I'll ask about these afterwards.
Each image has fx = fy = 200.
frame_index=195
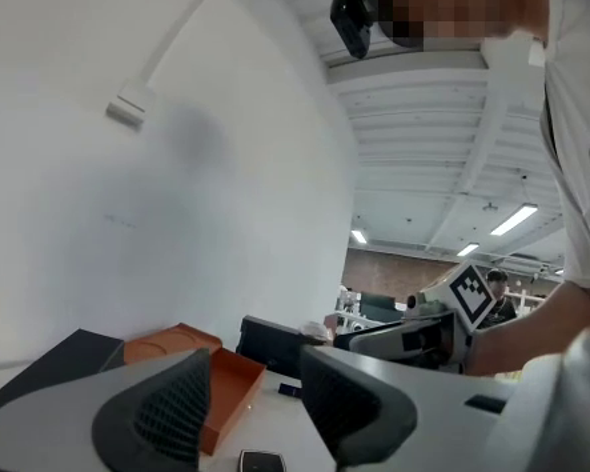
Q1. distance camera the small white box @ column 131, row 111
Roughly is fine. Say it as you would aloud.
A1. Two hundred ninety-two millimetres

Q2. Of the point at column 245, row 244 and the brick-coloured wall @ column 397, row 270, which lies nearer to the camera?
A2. The point at column 245, row 244

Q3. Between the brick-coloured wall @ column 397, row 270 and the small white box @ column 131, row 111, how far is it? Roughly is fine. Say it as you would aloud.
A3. Five thousand two hundred sixty-nine millimetres

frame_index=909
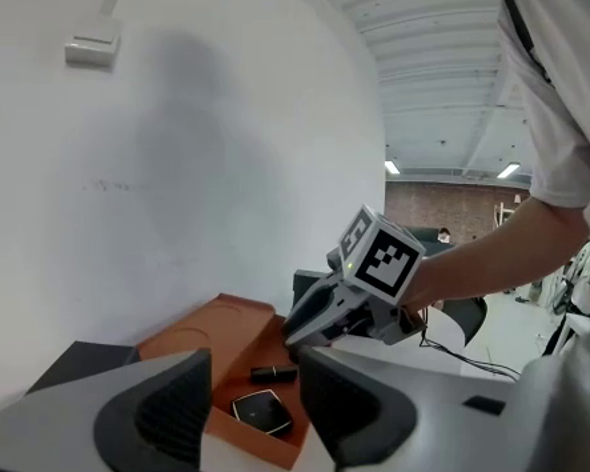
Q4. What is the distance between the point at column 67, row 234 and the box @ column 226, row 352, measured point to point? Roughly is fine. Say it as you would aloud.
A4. Three hundred ten millimetres

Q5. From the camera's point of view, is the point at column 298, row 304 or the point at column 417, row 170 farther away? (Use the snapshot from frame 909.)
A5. The point at column 417, row 170

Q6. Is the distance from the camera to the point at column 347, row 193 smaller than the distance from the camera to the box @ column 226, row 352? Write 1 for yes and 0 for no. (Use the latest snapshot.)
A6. 0

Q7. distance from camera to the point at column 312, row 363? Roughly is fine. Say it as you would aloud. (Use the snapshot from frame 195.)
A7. Eighty-five millimetres

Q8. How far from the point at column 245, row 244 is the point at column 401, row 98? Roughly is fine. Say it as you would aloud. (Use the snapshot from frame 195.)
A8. One thousand seven hundred thirty-one millimetres

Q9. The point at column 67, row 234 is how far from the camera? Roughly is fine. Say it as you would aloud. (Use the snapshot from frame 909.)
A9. One hundred eighty-six millimetres

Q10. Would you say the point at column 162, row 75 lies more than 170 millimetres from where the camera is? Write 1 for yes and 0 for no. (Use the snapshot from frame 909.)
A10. 1

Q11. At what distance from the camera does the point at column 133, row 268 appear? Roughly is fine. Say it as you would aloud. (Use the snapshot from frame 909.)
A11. Two hundred eighty millimetres

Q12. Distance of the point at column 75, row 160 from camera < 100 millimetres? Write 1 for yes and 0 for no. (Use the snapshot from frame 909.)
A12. 0

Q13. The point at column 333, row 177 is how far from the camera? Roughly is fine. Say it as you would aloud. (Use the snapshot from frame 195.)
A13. One thousand four hundred sixty-seven millimetres

